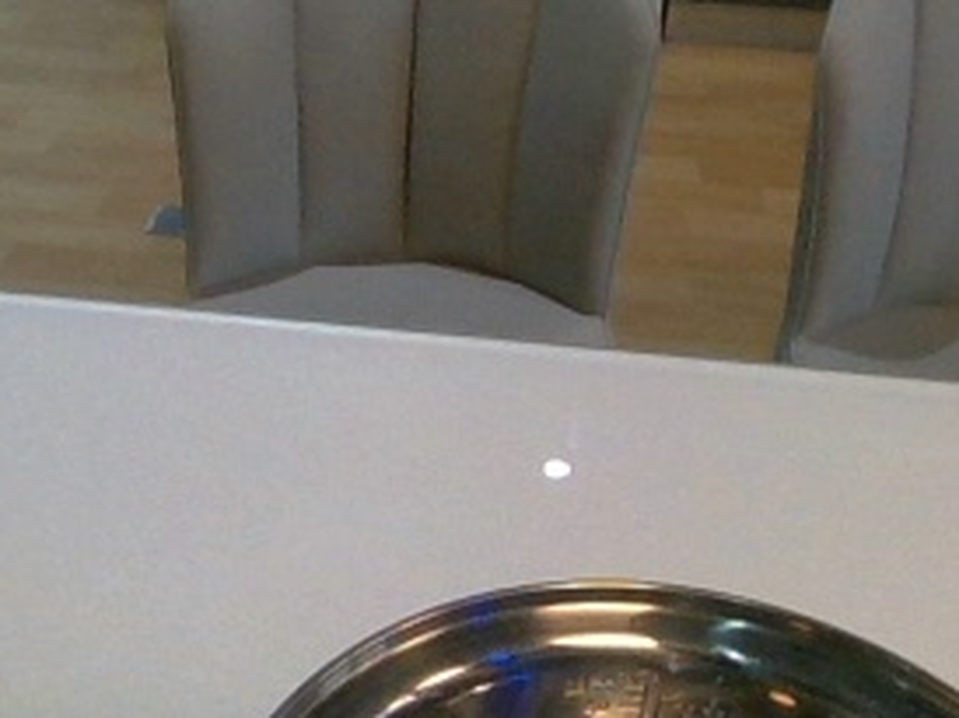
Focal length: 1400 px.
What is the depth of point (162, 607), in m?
0.633
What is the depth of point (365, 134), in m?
1.474
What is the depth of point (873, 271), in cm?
141.1
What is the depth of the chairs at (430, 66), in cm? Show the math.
Physical span: about 46.5 cm
Opposite edges: (167, 43), (648, 86)
Span in pixels = sqrt((648 - 167)^2 + (86 - 43)^2) = 483 px
Distance = focal length * physical span / span in pixels = 1400 * 46.5 / 483 = 134.8 cm
